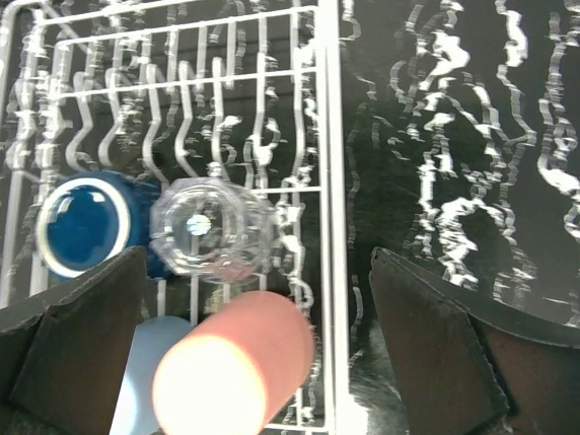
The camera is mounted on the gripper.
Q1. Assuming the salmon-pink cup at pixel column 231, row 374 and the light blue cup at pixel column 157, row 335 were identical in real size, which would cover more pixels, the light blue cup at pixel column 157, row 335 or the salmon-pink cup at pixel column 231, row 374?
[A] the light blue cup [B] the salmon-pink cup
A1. B

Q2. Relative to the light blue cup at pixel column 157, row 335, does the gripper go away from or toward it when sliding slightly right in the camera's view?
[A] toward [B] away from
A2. B

